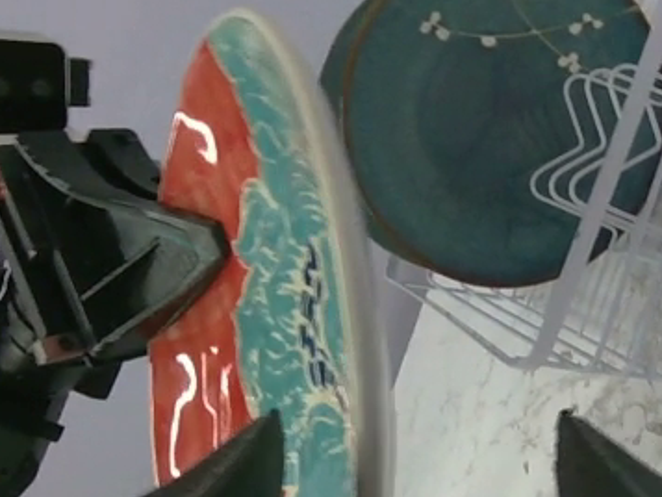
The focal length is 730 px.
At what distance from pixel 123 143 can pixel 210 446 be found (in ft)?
0.504

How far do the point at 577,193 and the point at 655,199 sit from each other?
2.44 inches

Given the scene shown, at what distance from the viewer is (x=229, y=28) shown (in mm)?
207

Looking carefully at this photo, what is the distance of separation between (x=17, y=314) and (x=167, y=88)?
526 millimetres

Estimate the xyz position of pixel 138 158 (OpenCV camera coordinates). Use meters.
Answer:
(-0.084, -0.039, 0.342)

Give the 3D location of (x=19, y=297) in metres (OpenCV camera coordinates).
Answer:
(-0.141, 0.023, 0.351)

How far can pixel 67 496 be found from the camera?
0.878 metres

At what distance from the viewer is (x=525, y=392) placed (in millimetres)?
563

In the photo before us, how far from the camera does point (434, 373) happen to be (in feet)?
2.487

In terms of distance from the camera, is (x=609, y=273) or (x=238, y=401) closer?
(x=238, y=401)

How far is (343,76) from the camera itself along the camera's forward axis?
45.5cm

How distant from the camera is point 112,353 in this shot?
303 mm

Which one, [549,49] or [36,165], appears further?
[549,49]

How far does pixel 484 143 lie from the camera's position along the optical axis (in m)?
0.469

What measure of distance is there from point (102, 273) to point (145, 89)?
56.3 centimetres

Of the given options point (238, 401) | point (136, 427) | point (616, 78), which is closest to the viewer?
point (238, 401)

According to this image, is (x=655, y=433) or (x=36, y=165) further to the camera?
(x=655, y=433)

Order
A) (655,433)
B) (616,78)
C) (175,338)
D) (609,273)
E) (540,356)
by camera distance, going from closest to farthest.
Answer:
1. (175,338)
2. (540,356)
3. (655,433)
4. (616,78)
5. (609,273)

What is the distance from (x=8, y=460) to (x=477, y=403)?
38.8cm

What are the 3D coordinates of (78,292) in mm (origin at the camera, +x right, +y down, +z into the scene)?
(-100, 18, 304)

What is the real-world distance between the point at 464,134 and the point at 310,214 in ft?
0.996

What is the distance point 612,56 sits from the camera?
1.515ft

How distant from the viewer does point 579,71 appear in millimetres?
470
